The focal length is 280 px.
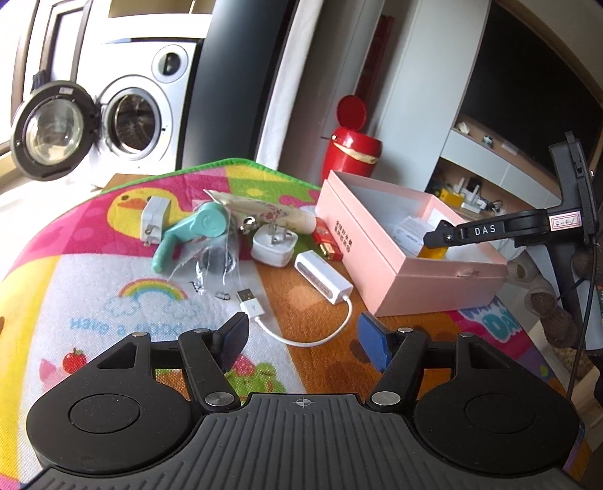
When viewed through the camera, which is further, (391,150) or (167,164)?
(391,150)

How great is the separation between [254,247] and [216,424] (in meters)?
0.23

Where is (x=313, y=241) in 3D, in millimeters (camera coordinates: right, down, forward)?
(12, -8, 338)

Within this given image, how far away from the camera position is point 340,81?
125.5 centimetres

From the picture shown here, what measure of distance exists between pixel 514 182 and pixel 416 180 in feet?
2.85

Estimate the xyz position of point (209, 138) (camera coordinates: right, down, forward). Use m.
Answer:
(-0.430, -0.501, 1.171)

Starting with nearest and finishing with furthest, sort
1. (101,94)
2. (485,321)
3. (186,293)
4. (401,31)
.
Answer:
(186,293), (485,321), (101,94), (401,31)

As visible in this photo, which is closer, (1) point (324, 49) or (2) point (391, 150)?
(1) point (324, 49)

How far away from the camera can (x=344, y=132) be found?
3.999 ft

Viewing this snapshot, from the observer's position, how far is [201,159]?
4.023 ft

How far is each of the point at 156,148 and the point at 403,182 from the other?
1466 millimetres

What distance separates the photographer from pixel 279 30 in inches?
35.90

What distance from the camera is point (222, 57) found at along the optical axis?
96.6 centimetres

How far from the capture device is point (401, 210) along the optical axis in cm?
43.8

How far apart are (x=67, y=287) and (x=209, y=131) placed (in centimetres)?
115.7

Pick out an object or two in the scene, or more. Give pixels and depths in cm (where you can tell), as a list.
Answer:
- open pink box [423,285]: 24.6 cm
- white wall plug [273,247]: 26.8 cm
- crinkly clear bag [211,259]
- bright cartoon play mat [94,285]: 17.9 cm
- white USB adapter [323,277]: 25.7 cm
- soft cosmetic tube [263,212]: 27.6 cm

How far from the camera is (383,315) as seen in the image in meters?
0.26

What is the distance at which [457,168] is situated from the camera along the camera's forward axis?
1901 mm
